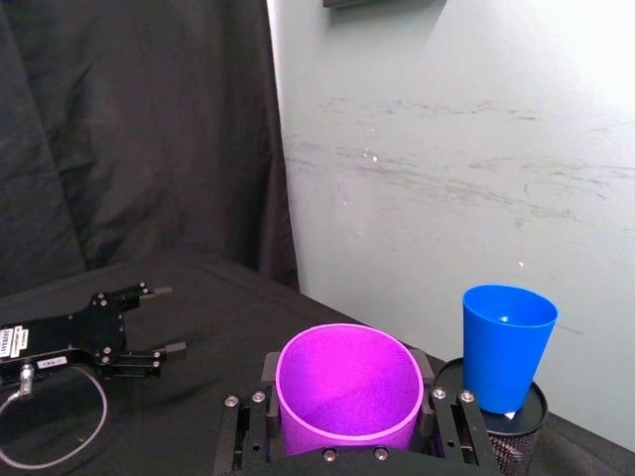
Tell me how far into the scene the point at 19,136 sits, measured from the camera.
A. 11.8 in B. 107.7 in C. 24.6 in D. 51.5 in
C. 24.6 in
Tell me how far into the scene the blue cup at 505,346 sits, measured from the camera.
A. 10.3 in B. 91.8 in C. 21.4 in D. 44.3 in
A. 10.3 in
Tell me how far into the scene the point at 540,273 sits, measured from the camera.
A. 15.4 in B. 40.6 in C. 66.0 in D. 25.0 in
D. 25.0 in
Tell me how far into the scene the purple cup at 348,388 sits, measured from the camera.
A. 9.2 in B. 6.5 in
B. 6.5 in
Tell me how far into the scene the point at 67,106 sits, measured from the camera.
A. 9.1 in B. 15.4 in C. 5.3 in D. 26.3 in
D. 26.3 in
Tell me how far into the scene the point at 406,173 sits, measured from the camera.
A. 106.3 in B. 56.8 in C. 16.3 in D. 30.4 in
D. 30.4 in
